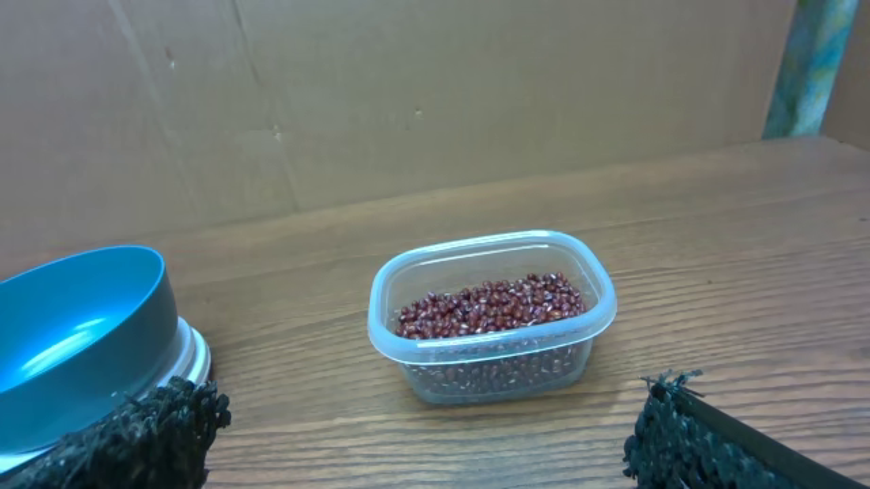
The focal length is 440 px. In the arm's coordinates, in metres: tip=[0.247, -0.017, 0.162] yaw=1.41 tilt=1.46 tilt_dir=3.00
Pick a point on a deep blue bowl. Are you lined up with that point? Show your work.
Deep blue bowl: pixel (89, 317)
Spot straight below the gripper: below the image
Gap right in the image: about -0.313 m
Gap up in the image: about 0.220 m
Image right, in the arm's axes = (cos(yaw), sin(yaw)) = (cos(1.41), sin(1.41)) = (0.160, 0.987)
Image up, in the arm's axes = (-sin(yaw), cos(yaw)) = (-0.987, 0.160)
Move = gap right * image right + gap up * image up = -0.313 * (0.160, 0.987) + 0.220 * (-0.987, 0.160) = (-0.267, -0.274) m
Goal = tip + move = (0.247, -0.017) + (-0.267, -0.274) = (-0.020, -0.291) m
Length of the move = sqrt((-0.267)^2 + (-0.274)^2) = 0.383 m
Lined up (within 0.02 m)? 0.383 >= 0.02, so no
